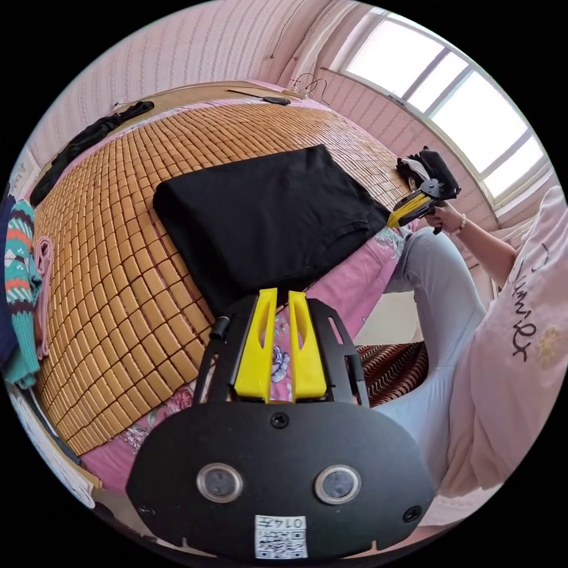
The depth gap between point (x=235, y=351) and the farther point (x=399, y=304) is 1130 millimetres.
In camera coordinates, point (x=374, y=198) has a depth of 427 millimetres.
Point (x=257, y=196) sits 290 millimetres from the camera.
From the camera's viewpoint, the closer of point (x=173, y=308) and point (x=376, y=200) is point (x=173, y=308).
